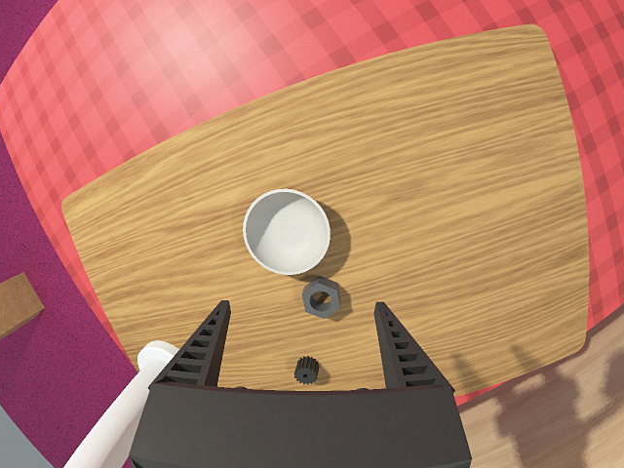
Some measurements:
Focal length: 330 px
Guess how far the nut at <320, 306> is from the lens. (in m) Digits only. 0.370
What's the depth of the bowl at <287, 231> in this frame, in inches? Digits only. 14.1
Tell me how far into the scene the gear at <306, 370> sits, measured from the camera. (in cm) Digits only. 38.0
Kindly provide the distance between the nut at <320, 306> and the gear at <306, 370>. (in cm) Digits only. 8.6
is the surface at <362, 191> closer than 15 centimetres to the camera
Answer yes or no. No.
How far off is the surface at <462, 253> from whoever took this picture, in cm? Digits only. 34.3
